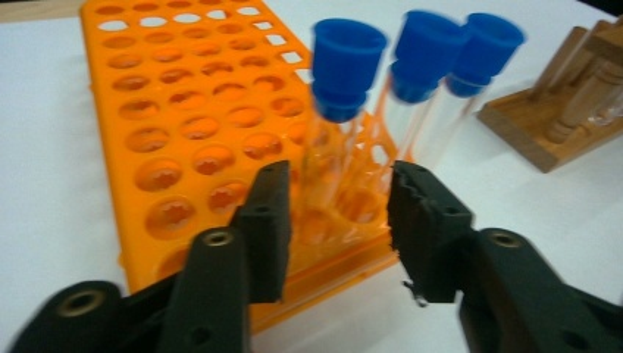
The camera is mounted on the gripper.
Query: If the blue cap at <348, 43> rolls and bumps the blue-capped test tube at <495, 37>, does the blue-capped test tube get pushed left or right as the camera sees it?
Result: Right.
Query: Dragging the mouse pointer from the blue cap at <348, 43> to the blue-capped test tube in this image, which way would it move, right or left?
Result: Right.
